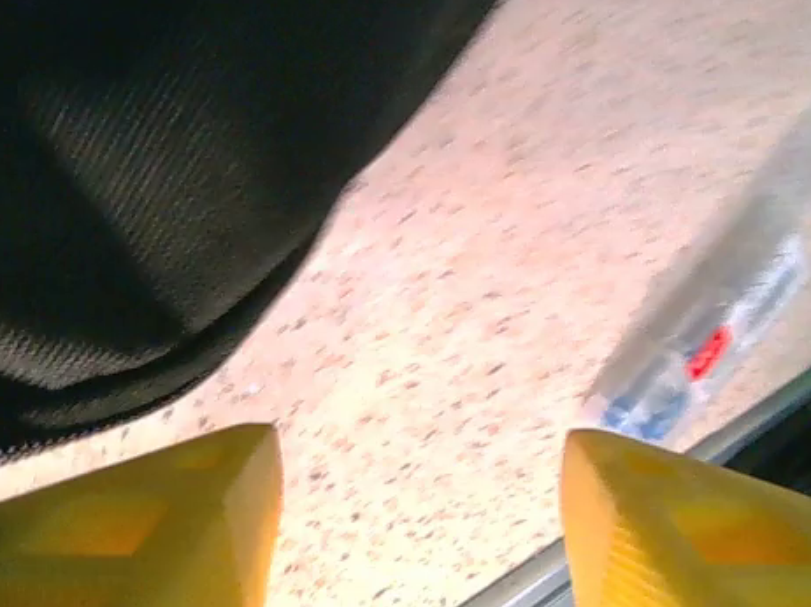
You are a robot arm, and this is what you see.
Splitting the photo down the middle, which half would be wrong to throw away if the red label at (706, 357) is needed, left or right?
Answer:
right
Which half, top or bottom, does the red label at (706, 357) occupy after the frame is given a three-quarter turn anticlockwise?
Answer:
bottom
